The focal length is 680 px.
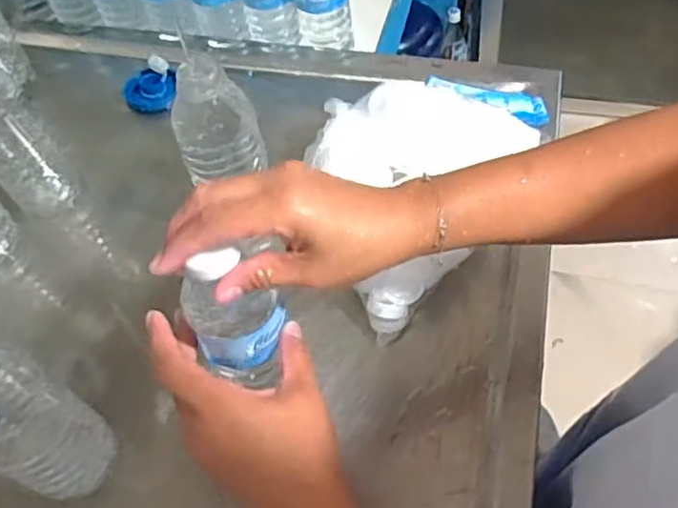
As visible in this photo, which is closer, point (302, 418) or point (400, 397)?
point (302, 418)

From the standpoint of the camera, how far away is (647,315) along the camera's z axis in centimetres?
139.3

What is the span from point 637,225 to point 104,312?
0.53 metres

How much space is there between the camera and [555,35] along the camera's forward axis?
6.506ft

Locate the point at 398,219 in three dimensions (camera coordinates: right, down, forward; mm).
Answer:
(35, -20, 382)

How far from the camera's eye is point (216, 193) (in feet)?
1.20

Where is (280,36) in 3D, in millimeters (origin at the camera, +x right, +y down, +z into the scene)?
(-60, -232, 714)

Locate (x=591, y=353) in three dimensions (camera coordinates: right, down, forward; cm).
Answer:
(53.7, 20.9, 139.9)

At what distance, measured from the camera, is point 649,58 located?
191.1 centimetres

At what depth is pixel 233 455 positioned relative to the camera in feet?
1.26

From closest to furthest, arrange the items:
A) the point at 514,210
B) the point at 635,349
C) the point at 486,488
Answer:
the point at 514,210, the point at 486,488, the point at 635,349

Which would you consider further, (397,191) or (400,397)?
(400,397)

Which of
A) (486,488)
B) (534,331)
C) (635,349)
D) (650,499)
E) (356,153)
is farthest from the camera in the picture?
(635,349)

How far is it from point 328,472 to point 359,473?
0.395 feet

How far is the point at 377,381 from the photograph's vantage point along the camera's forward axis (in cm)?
52.3

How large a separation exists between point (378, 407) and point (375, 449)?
3.0 centimetres

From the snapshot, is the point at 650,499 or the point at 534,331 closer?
the point at 650,499

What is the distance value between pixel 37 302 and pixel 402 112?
0.39 metres

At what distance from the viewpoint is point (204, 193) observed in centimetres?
37.2

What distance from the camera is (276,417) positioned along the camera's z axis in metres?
0.39

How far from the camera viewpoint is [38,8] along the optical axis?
0.77 metres

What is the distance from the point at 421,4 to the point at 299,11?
3.131 feet

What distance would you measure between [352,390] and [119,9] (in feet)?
1.65
